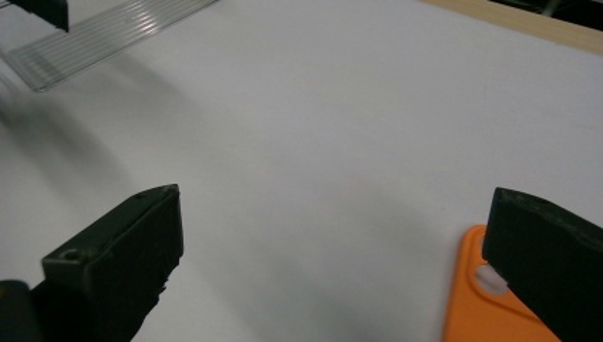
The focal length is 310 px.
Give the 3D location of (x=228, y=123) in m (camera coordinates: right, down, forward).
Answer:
(-0.061, -0.040, 0.259)

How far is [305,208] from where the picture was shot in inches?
8.19

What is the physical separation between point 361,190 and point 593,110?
0.205m

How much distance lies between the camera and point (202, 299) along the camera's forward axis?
0.177 metres

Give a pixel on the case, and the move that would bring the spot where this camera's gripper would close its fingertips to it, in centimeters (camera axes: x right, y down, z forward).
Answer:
(477, 305), offset (8.1, 6.2, 4.5)

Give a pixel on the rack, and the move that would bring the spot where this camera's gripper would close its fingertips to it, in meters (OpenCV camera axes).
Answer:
(107, 33), offset (-0.232, -0.165, 0.241)

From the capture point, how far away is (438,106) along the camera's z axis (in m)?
0.258

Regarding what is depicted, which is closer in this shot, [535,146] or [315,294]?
[315,294]

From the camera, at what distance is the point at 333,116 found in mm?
258

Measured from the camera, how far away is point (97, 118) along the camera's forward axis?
0.273 meters

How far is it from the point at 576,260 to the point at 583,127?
0.241 metres

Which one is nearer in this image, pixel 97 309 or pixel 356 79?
pixel 97 309

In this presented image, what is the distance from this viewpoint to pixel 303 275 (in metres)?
0.182

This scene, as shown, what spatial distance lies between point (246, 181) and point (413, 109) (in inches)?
5.90

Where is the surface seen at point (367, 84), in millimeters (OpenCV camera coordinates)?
(60, -78, 279)

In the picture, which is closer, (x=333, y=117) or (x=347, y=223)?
(x=347, y=223)

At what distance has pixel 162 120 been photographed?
0.266 meters

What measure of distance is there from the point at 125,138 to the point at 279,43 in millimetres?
178

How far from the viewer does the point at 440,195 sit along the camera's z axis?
208 millimetres
